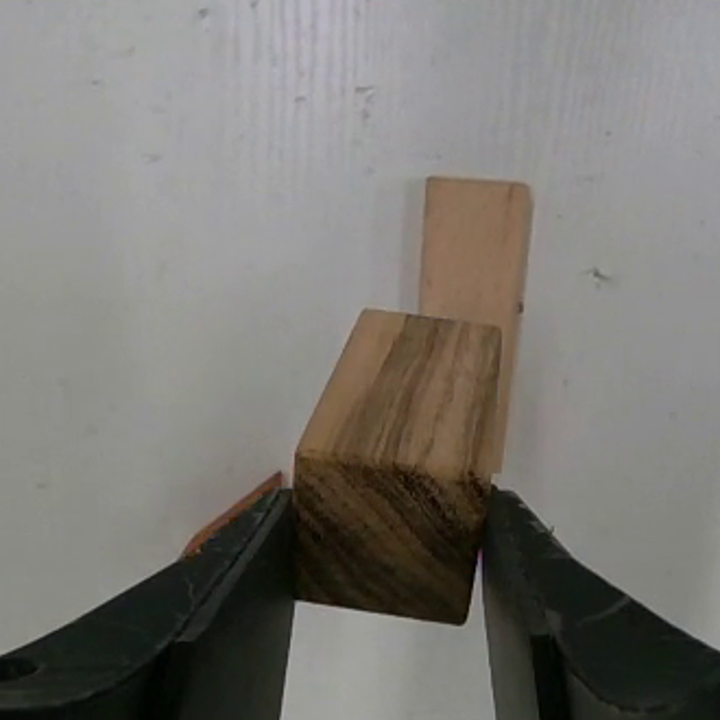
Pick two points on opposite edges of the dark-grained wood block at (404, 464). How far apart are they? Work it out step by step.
True size ≈ 3.0 cm
Edge pixels: (296, 449), (487, 477)
Size in pixels = √((487 - 296)² + (477 - 449)²) = 193 px
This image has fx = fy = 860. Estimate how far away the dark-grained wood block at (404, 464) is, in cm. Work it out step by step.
Depth = focal length · true size / size in pixels = 860 · 3.0 / 193 = 13.4 cm
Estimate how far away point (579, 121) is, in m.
0.249
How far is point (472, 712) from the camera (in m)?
0.315
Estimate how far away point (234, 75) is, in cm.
25.0
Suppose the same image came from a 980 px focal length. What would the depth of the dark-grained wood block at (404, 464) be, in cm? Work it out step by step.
Depth = focal length · true size / size in pixels = 980 · 3.0 / 193 = 15.2 cm
